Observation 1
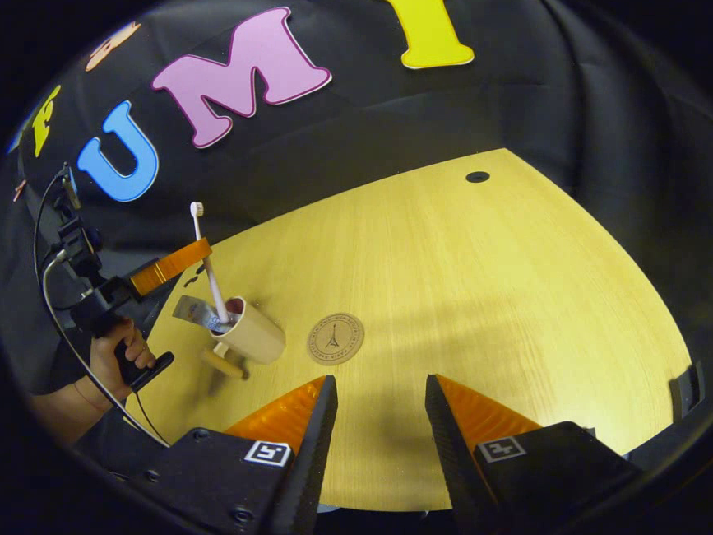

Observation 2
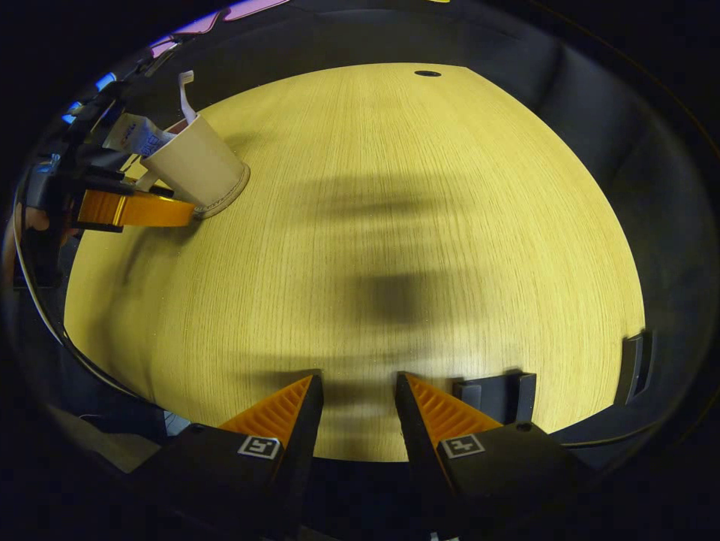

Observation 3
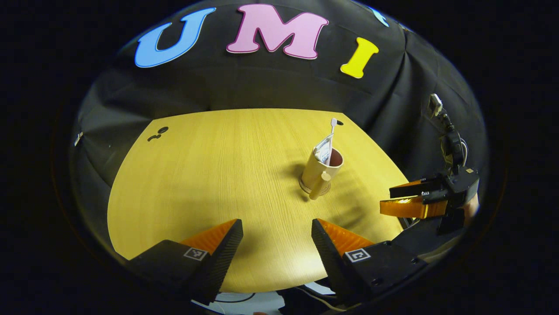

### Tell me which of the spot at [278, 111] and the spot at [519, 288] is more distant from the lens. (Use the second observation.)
the spot at [278, 111]

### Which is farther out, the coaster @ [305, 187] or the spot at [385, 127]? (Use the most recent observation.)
the spot at [385, 127]

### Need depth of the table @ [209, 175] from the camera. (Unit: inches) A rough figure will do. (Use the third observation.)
13 in

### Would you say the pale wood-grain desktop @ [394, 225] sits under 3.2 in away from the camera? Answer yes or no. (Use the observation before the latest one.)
no

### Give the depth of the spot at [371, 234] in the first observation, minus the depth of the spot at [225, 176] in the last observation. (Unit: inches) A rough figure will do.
7 in

